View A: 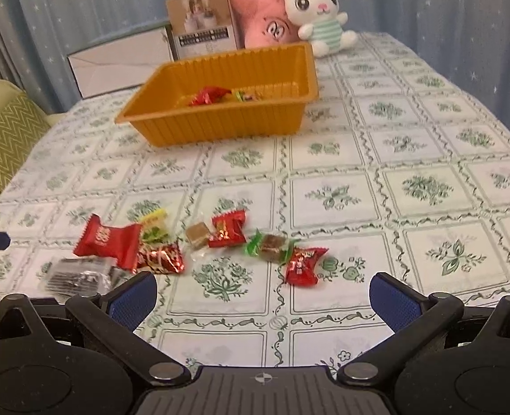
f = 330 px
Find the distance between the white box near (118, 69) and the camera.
Along the camera's viewing axis, the white box near (118, 69) is 66.6 centimeters out.
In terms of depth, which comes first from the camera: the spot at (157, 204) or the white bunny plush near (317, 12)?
Weighing the spot at (157, 204) against the white bunny plush near (317, 12) for camera distance, the nearer is the spot at (157, 204).
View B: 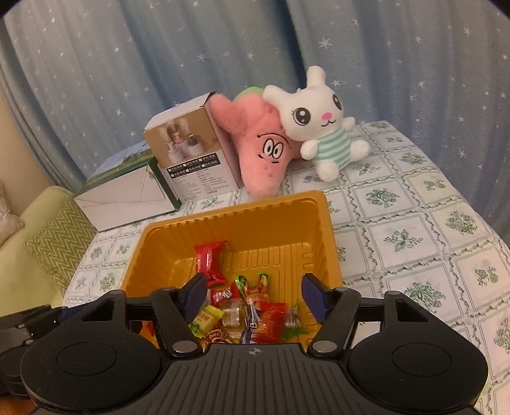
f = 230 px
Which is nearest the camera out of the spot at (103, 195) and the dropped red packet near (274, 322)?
Between the dropped red packet near (274, 322) and the spot at (103, 195), the nearer to the camera turns out to be the dropped red packet near (274, 322).
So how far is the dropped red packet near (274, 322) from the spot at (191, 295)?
distance from the dropped red packet near (274, 322) to the spot at (191, 295) is roughly 14.8 centimeters
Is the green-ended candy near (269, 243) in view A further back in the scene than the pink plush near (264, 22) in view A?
no
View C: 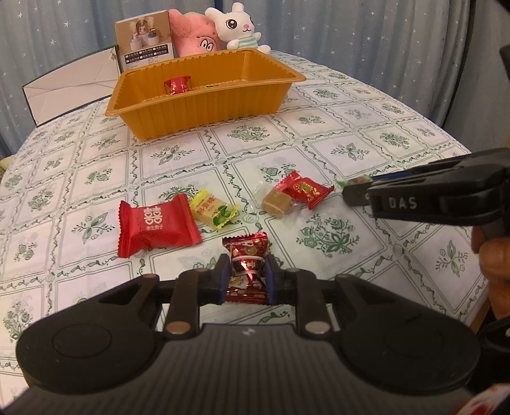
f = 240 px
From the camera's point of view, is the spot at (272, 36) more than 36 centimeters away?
yes
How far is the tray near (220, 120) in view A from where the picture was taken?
The tray near (220, 120) in view A sits 40.5 centimeters from the camera.
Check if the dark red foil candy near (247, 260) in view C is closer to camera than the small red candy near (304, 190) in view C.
yes
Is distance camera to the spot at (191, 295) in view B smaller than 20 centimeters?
yes
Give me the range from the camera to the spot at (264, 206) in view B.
The distance from the camera to the spot at (264, 206) in view B is 29.2 centimeters.
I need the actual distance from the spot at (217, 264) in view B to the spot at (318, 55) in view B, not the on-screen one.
Measured in 3D, the distance from the spot at (217, 264) in view B to the spot at (318, 55) in view B is 48.3 centimeters.
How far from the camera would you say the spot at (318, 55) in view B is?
The z-distance from the camera to the spot at (318, 55) in view B is 42.6 centimeters.
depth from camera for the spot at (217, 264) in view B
The distance between the lens and the spot at (217, 264) in view B is 30.9 centimeters.
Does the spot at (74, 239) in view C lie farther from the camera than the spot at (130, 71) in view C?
no
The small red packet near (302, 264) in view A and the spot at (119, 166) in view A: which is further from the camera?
Of the two, the small red packet near (302, 264) in view A and the spot at (119, 166) in view A, the farther is the spot at (119, 166) in view A.
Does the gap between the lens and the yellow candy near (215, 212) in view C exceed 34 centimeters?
no
